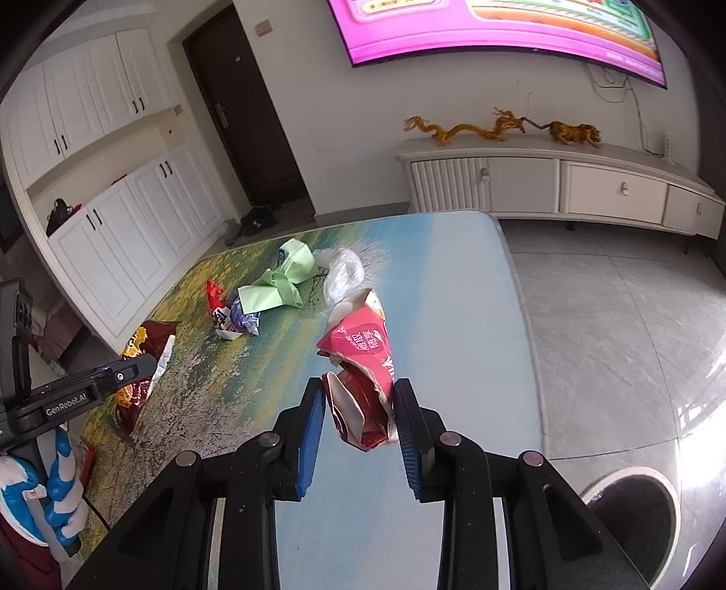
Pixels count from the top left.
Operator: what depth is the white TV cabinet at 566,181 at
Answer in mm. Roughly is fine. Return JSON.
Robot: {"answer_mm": 740}
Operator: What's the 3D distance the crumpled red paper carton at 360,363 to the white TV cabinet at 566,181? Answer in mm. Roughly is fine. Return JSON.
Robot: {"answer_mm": 1132}
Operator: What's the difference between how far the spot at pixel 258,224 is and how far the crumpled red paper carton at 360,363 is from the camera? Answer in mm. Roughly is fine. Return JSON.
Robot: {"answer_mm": 1754}
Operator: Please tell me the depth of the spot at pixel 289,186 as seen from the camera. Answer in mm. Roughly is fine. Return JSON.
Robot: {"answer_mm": 2089}
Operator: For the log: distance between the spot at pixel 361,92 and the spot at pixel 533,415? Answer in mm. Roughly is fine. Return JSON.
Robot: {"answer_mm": 1341}
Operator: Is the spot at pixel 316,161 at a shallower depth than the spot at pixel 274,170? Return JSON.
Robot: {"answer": true}
